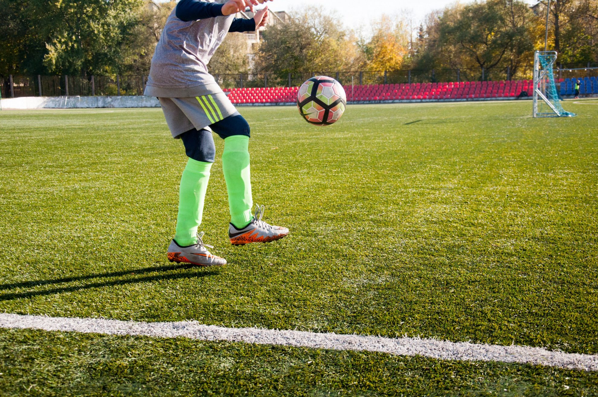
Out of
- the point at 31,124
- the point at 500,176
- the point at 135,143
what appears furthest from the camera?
the point at 31,124

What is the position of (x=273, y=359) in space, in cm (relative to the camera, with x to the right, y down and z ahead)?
(-11, 67, 188)

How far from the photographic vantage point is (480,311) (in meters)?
2.27

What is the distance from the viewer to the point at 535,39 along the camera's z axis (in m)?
53.8

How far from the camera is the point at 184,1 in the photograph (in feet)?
8.61

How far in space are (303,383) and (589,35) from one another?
202 feet

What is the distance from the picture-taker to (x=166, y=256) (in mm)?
3168

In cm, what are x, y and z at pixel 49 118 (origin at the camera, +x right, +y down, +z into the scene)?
(-1177, -376, 2145)

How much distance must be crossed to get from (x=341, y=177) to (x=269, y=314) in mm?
3875

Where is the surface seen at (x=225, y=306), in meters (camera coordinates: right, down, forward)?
(-0.38, 0.56, 2.37)

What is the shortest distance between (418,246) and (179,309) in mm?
1763

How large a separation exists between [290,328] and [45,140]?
35.9ft

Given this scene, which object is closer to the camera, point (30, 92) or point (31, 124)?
point (31, 124)

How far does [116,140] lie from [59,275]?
29.6ft

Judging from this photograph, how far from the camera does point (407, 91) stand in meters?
45.6

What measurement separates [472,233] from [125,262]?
2574mm

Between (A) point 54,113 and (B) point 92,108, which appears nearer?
(A) point 54,113

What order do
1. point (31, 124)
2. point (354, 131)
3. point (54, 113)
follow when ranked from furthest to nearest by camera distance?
point (54, 113)
point (31, 124)
point (354, 131)

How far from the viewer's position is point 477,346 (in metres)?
1.95

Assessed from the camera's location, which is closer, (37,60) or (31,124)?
(31,124)

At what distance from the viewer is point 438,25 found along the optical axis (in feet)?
196

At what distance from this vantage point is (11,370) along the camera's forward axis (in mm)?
1782

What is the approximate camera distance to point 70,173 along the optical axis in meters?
6.53
